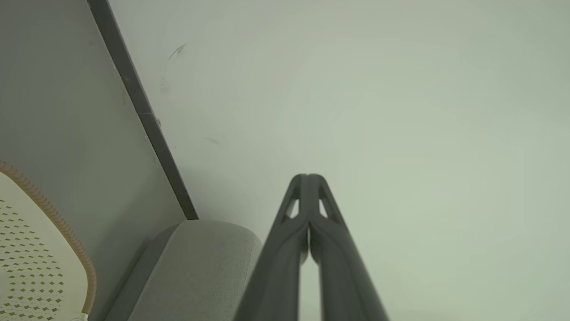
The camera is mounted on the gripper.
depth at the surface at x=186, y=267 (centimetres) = 75.5
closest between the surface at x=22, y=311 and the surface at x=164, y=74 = surface at x=22, y=311
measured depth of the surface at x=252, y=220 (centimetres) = 99.9
